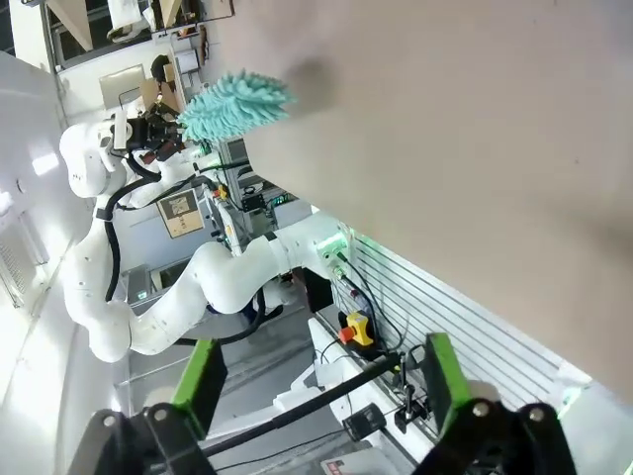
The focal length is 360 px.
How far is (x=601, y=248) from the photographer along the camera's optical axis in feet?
0.669

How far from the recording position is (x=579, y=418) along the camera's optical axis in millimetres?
320

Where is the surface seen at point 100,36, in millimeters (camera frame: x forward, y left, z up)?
(4009, 3263, 3162)

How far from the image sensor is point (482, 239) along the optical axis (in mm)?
326

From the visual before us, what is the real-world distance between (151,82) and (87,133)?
5.878ft

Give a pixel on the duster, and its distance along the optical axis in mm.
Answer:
(232,108), 550 mm

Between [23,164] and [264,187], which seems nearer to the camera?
[264,187]

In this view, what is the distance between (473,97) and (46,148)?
5.109 m

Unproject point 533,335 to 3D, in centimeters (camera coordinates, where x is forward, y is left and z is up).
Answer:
(29.5, -21.2, -8.8)

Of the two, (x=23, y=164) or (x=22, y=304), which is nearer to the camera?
(x=22, y=304)

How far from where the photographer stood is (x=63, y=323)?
2705mm

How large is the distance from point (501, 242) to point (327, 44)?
0.337 metres

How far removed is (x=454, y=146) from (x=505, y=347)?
0.391 metres

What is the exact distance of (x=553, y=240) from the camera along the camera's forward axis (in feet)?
0.808

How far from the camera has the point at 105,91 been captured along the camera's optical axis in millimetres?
4601

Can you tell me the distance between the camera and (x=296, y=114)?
60.5 cm

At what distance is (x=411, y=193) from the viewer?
1.329 feet

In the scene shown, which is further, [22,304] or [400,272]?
[22,304]
